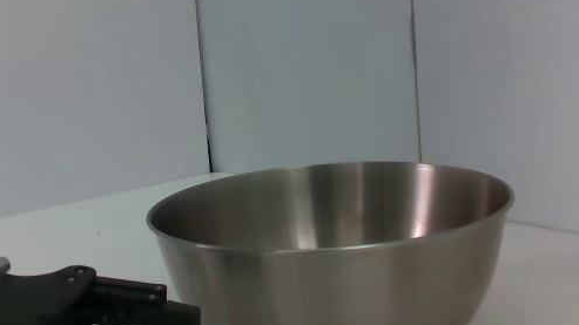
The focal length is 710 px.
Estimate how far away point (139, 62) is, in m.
0.99
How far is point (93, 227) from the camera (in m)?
0.82
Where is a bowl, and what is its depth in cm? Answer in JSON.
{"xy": [332, 265], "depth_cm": 34.7}
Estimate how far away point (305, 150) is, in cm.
89.5
